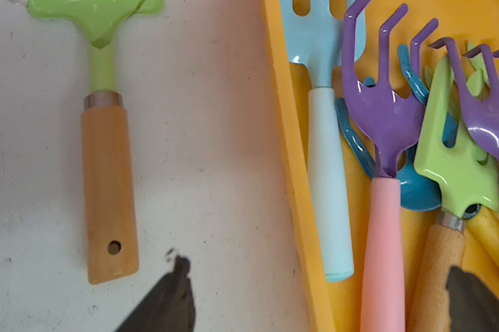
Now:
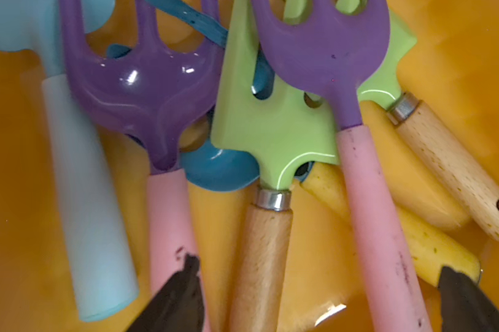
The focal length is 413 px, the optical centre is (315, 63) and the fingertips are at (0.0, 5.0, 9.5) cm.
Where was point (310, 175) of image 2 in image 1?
[479, 214]
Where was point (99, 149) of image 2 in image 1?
[341, 149]
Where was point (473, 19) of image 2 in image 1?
out of view
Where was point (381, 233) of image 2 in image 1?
out of view
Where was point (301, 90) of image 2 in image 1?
[477, 147]
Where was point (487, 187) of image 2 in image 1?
out of view
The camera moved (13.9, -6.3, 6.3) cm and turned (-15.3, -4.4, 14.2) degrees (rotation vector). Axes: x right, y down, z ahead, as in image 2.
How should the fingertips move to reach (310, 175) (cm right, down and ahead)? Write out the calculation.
Same point in image 1: (479, 214)
Lens distortion: small
With the camera's turn undone = (479, 214) rotated by (15.3, 4.4, -14.2) degrees = (527, 54)
Disparity in x = 527 - 310 = 217 px
Pixels from centre = 527 - 315 = 212 px
Depth = (focal length × move right - pixels from centre × move ahead) / disparity = (413 × 13.9 - 212 × 6.3) / 217 = (5740.7 - 1335.6) / 217 = 4405.1 / 217 = 20.3 cm
Right of the camera ≈ -0.3 cm
Down from the camera ≈ 5.2 cm
From the fingertips = (right, down, depth) - fingertips = (-0.3, 5.2, 20.3) - (0.0, 5.0, 9.5) = (-0.3, 0.2, 10.8) cm
Is that point where the fingertips would close? no
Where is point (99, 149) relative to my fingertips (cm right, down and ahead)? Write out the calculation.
Same point in image 1: (341, 149)
Lens distortion: small
With the camera's turn undone = (341, 149) rotated by (15.3, 4.4, -14.2) degrees = (379, 26)
Disparity in x = 379 - 99 = 280 px
Pixels from centre = 379 - 315 = 64 px
Depth = (focal length × move right - pixels from centre × move ahead) / disparity = (413 × 13.9 - 64 × 6.3) / 280 = (5740.7 - 403.2) / 280 = 5337.5 / 280 = 19.1 cm
Right of the camera ≈ -10.0 cm
Down from the camera ≈ 3.7 cm
From the fingertips = (right, down, depth) - fingertips = (-10.0, 3.7, 19.1) - (0.0, 5.0, 9.5) = (-10.0, -1.3, 9.6) cm
Is that point where the fingertips would close? no
